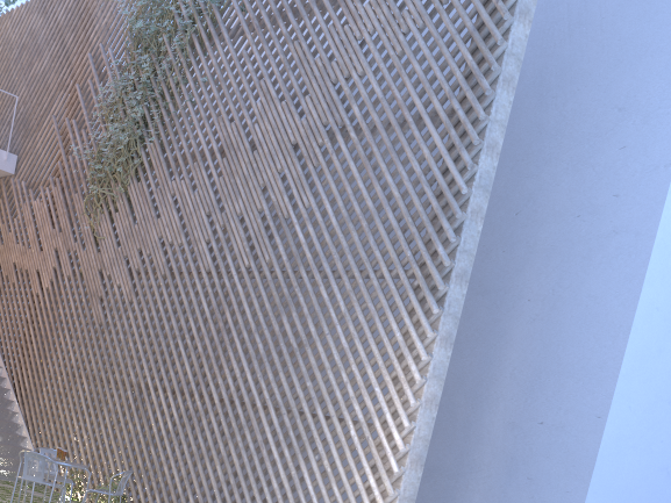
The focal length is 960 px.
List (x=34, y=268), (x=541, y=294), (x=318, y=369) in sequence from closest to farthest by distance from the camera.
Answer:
1. (x=318, y=369)
2. (x=541, y=294)
3. (x=34, y=268)

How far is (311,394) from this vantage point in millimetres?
5219

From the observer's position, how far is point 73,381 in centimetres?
734

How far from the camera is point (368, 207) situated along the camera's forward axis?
5.45 meters

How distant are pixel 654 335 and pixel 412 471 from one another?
147 centimetres

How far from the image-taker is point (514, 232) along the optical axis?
6.01m

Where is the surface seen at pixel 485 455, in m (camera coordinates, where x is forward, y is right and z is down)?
(5.55, 0.88, 1.14)

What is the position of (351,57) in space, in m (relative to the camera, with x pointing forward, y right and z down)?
(5.82, 0.08, -0.97)

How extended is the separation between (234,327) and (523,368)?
1.74 meters

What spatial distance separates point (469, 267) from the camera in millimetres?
4949

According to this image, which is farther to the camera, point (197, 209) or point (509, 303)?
point (197, 209)

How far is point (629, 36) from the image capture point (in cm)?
580

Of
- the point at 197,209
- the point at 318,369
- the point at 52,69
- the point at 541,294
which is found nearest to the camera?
the point at 318,369

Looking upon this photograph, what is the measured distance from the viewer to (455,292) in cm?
489

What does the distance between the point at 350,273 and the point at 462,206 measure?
740 millimetres

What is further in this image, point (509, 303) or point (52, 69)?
point (52, 69)

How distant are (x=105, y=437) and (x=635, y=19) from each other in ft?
13.5

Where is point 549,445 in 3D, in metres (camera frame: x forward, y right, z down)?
(5.20, 1.17, 1.01)

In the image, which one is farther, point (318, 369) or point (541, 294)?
point (541, 294)

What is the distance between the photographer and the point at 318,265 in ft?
18.4

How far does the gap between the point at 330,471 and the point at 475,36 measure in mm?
2149

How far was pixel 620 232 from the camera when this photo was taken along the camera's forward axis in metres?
5.35

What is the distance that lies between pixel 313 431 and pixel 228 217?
5.65 ft
